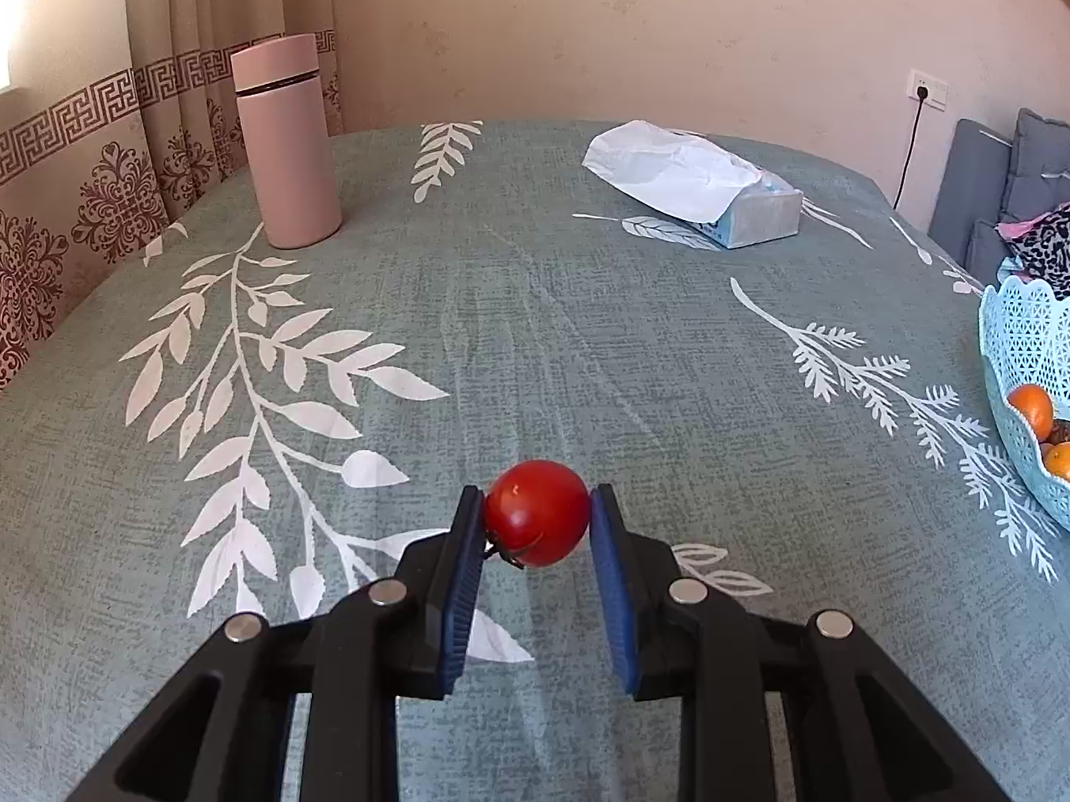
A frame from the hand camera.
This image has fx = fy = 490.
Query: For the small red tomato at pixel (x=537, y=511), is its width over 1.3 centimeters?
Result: Yep
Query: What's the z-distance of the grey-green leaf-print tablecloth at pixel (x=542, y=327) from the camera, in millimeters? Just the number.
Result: 258
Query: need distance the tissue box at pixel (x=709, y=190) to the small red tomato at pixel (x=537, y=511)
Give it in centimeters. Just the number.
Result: 27.6
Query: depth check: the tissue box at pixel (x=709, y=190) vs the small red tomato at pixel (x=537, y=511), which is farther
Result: tissue box
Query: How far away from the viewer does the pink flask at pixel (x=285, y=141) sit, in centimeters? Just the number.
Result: 28.4
